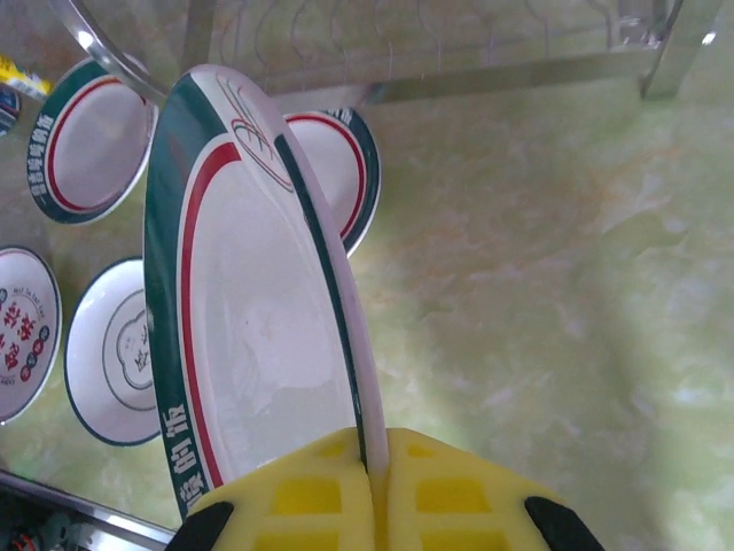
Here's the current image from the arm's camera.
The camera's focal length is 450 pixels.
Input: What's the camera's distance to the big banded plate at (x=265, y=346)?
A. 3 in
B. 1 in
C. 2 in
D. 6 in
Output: D. 6 in
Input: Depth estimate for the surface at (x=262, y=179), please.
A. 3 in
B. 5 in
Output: B. 5 in
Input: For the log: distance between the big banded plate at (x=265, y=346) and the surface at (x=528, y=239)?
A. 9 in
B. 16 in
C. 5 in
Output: A. 9 in
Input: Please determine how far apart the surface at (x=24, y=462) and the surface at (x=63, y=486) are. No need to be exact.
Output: 3 in
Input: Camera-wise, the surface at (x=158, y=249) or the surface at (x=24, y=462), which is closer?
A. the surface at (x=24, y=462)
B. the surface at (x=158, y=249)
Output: B. the surface at (x=158, y=249)
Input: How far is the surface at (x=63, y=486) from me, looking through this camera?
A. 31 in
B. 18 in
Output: B. 18 in
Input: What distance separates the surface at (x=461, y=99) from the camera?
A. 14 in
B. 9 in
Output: A. 14 in
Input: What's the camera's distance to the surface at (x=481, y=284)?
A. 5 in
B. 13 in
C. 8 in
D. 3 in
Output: B. 13 in
